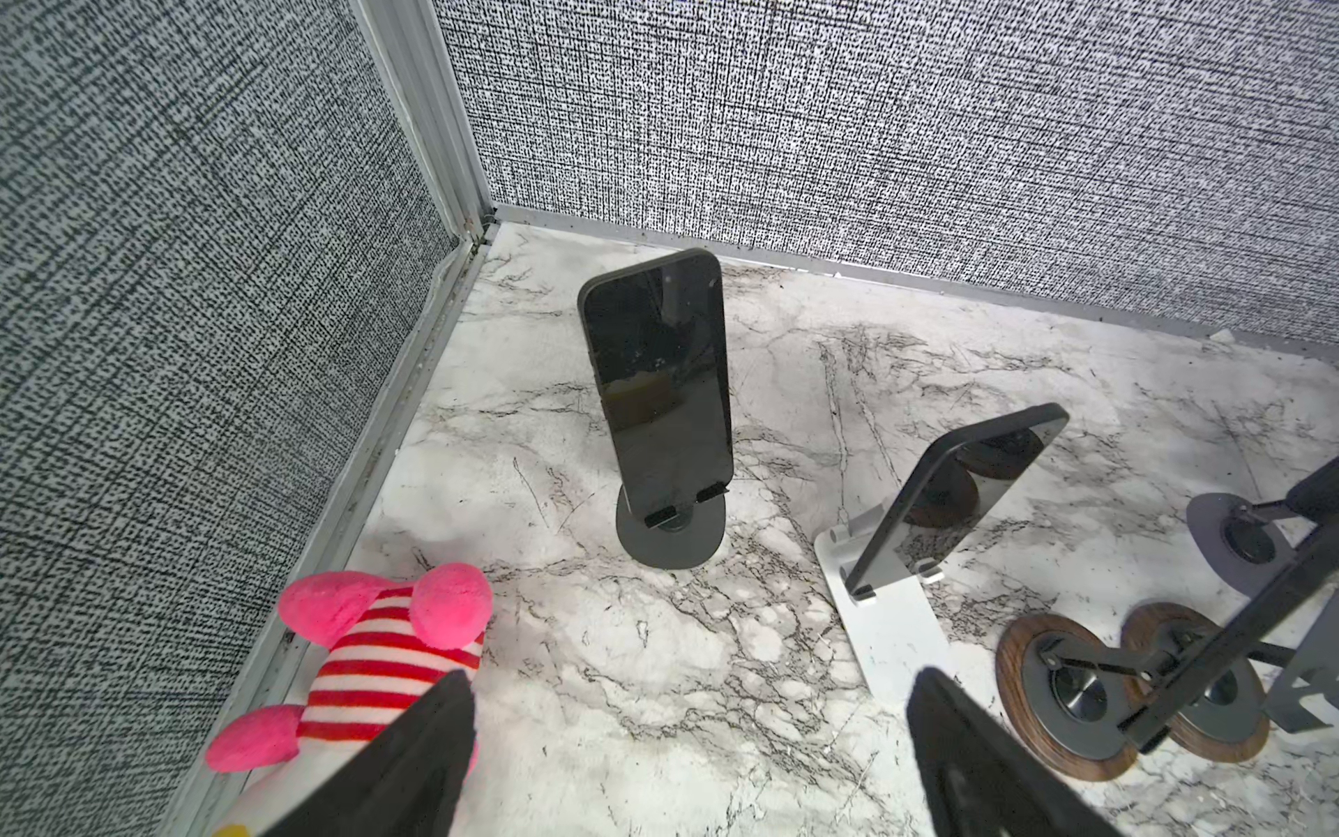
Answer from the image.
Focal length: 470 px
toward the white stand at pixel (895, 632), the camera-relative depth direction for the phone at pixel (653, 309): farther
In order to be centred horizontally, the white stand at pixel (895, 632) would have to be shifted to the left.
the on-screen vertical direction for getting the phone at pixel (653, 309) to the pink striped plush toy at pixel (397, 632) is down
